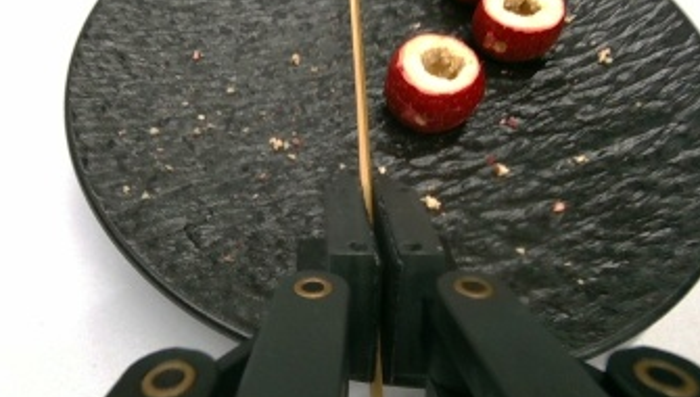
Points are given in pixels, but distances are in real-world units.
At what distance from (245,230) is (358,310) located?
51 mm

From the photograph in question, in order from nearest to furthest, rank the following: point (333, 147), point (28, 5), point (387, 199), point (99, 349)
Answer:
point (387, 199) → point (99, 349) → point (333, 147) → point (28, 5)

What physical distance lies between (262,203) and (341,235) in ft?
0.160

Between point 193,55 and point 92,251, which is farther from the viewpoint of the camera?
point 193,55

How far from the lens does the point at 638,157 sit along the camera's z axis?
0.142m

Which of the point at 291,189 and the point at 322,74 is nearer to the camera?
the point at 291,189

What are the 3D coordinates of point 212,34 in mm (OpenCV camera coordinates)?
(-50, -59, 159)

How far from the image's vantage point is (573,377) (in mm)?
54

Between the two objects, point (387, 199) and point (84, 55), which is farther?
point (84, 55)

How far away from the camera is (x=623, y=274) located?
0.390 ft

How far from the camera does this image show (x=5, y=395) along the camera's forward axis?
4.32 inches

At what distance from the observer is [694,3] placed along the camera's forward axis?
0.690ft

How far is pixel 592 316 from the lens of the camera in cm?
11.2

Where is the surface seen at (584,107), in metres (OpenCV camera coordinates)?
(0.078, -0.030, 0.156)

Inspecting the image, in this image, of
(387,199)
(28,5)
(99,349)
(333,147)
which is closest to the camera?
(387,199)

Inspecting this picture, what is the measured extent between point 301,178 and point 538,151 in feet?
0.247

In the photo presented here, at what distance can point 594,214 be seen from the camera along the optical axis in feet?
0.434

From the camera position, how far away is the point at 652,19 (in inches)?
6.61

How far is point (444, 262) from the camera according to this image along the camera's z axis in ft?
0.255

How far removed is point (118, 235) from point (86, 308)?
0.101ft

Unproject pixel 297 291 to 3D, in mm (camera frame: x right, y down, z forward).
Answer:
(-8, 14, 71)

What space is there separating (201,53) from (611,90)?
14.0 centimetres
